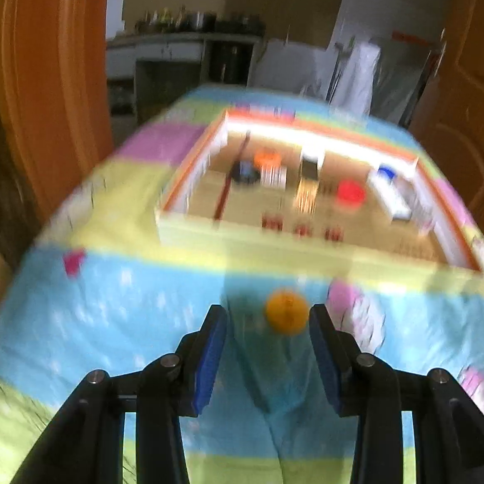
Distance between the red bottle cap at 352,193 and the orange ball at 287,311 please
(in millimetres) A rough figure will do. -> 153
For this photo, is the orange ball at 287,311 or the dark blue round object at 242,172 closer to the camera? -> orange ball
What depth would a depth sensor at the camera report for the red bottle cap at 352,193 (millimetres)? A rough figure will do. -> 254
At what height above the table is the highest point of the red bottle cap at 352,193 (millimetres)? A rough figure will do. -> 15
